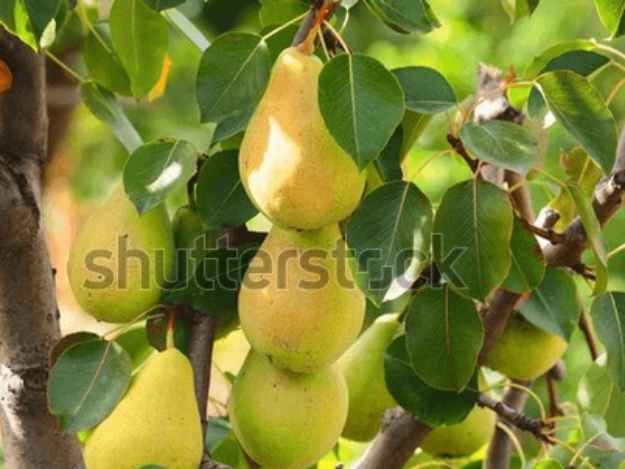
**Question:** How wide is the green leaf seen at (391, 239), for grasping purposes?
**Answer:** 0.048 m

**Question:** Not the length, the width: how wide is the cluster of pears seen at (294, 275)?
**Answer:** 0.062 m

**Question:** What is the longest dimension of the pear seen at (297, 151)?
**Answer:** 0.100 m

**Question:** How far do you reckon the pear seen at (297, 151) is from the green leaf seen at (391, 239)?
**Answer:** 0.077 m

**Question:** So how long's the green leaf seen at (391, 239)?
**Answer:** 0.070 m

